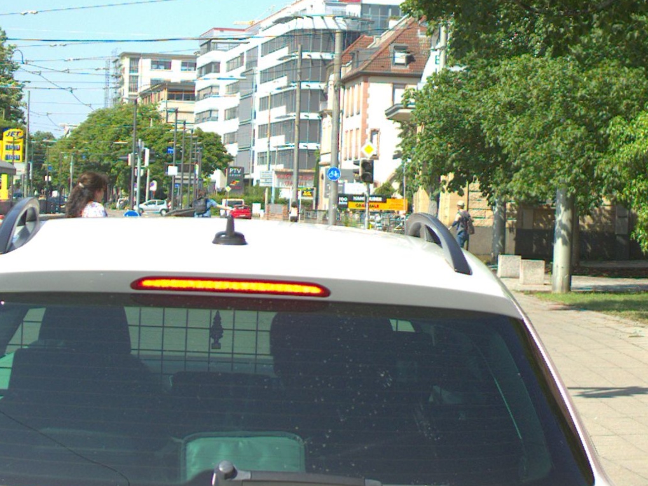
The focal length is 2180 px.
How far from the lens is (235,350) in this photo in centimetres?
387

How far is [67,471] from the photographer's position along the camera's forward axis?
381 cm

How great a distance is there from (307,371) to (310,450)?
131mm

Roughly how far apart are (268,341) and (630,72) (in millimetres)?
35170

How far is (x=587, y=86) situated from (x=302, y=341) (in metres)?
35.5

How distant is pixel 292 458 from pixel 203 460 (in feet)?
0.72

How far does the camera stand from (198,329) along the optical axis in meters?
3.88

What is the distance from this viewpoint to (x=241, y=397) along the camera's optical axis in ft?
12.4

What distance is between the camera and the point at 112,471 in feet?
11.9

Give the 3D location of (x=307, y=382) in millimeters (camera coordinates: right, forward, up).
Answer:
(-28, 3768, -239)

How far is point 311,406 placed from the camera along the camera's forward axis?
3.75 meters

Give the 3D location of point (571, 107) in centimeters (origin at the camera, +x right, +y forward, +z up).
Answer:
(467, 4133, 254)

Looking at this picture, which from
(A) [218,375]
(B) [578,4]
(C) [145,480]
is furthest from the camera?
(B) [578,4]

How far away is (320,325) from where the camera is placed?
3.94 m

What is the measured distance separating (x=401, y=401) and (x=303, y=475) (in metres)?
0.29

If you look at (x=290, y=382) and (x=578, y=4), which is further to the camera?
(x=578, y=4)

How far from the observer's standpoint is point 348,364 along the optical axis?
3.81 m

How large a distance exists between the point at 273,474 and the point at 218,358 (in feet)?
0.98

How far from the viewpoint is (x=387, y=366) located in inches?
153

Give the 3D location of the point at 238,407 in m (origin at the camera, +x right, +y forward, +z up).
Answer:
(-0.15, 3.76, -0.28)

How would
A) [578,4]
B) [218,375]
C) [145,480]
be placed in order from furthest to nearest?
[578,4] → [218,375] → [145,480]

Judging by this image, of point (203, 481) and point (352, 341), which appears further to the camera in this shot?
point (352, 341)

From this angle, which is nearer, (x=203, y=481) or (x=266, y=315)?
(x=203, y=481)
